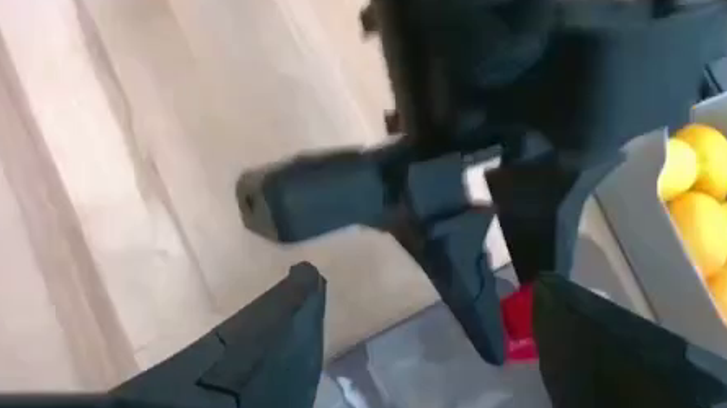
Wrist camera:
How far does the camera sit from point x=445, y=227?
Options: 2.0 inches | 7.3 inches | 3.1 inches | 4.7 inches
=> 7.3 inches
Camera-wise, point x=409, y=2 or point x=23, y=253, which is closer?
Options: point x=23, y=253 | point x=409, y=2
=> point x=409, y=2
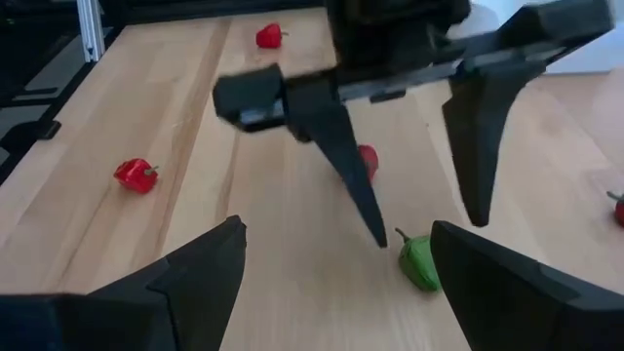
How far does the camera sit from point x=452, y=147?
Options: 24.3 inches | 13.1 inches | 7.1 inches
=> 7.1 inches
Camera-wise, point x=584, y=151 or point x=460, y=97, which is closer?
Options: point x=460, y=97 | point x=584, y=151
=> point x=460, y=97
